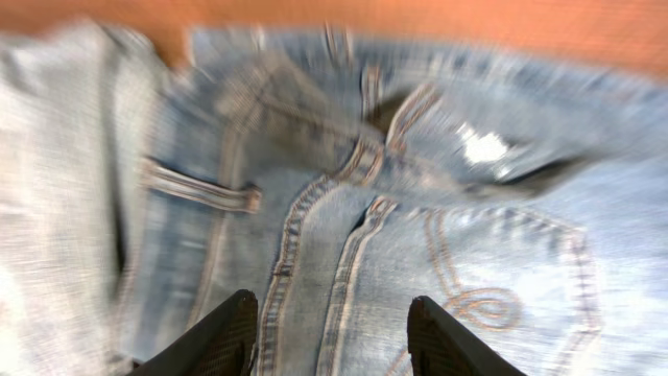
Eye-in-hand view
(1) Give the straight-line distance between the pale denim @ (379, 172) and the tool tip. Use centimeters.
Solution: Close to 12.3 centimeters.
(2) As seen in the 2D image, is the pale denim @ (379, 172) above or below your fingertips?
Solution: The pale denim @ (379, 172) appears above the fingertips in the 2D image.
